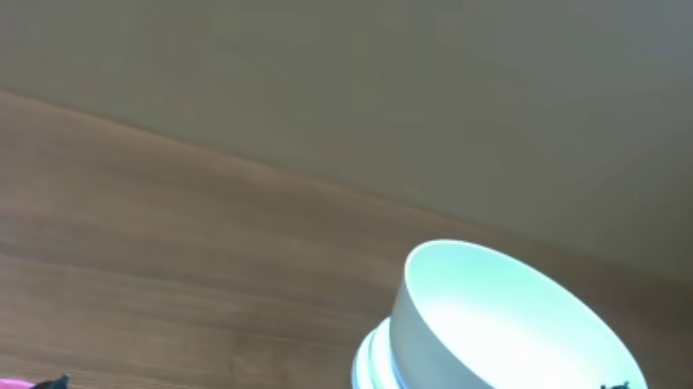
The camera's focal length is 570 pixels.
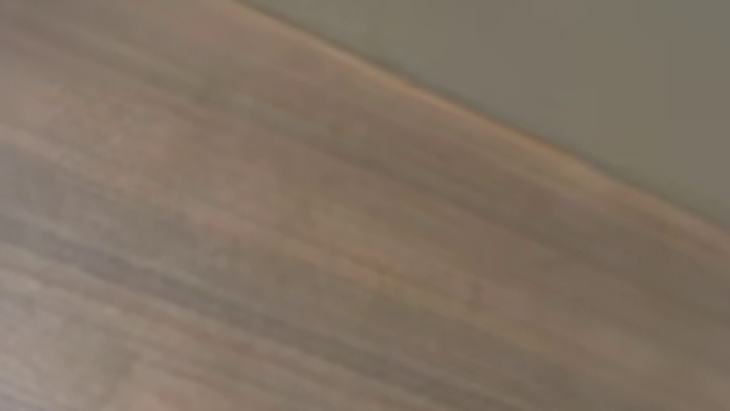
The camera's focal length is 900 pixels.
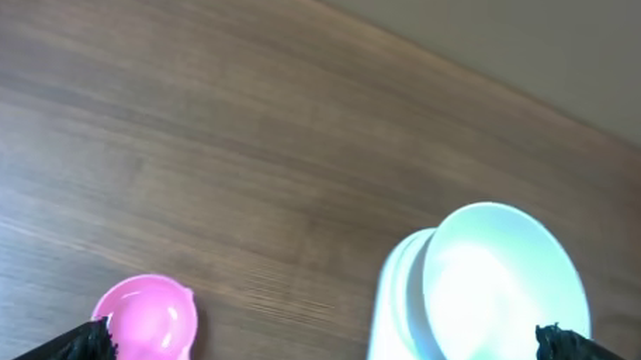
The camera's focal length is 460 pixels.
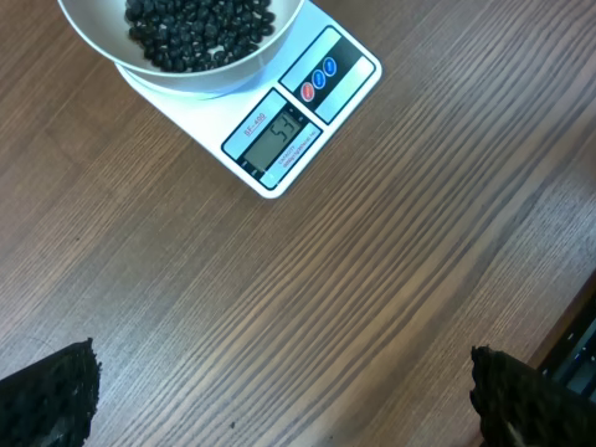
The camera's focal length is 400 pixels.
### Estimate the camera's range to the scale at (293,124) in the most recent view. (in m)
0.329 metres

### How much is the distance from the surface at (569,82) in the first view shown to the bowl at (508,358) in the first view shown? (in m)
0.365 metres

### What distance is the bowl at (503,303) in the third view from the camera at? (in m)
0.431 metres

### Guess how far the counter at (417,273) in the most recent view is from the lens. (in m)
0.342 metres

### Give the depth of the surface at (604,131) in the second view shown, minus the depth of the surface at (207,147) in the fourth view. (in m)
0.263 metres

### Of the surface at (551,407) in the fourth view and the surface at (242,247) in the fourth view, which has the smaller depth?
the surface at (551,407) in the fourth view

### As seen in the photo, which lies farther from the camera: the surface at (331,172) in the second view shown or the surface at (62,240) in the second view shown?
the surface at (331,172) in the second view shown

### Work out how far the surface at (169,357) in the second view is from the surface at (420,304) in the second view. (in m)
0.134 metres

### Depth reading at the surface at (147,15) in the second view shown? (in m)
0.555 metres

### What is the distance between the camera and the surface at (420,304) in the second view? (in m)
0.465 metres

